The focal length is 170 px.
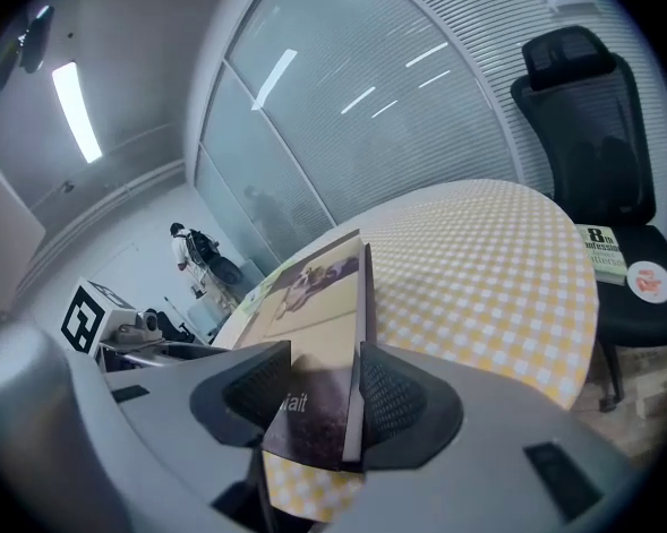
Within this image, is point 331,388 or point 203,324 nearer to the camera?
point 331,388

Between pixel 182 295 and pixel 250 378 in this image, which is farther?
pixel 182 295

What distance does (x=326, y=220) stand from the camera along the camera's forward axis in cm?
121.6

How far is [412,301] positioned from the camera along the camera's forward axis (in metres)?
0.209

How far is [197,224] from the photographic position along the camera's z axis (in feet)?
7.431

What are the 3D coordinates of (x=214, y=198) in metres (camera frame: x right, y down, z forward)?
(-1.667, -0.951, 1.996)

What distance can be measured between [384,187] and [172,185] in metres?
3.315

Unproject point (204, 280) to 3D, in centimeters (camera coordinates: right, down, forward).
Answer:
(-155.2, 17.7, 175.8)

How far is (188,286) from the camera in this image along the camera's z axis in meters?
2.183

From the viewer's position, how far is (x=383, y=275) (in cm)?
29.8

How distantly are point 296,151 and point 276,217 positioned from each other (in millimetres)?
683

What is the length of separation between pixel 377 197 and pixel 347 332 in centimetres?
94.5

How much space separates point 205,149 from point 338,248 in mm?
2333

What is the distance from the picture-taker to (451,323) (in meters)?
0.153

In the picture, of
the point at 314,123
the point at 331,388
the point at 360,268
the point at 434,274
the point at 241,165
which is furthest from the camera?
the point at 241,165

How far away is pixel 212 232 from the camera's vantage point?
94.09 inches

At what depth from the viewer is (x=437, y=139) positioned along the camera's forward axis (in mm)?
577

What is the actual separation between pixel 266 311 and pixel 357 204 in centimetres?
97.1

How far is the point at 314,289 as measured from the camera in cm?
15.1

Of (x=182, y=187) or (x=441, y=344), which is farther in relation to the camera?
(x=182, y=187)

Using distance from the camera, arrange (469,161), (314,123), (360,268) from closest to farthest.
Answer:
1. (360,268)
2. (469,161)
3. (314,123)

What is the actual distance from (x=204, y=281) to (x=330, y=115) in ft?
6.931

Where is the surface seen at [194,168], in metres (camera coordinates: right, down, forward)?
(-1.977, -1.399, 1.792)
